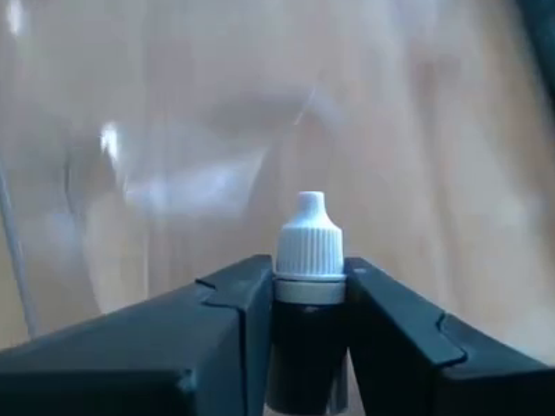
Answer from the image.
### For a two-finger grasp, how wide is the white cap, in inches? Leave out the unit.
0.5

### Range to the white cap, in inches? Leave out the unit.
3.8

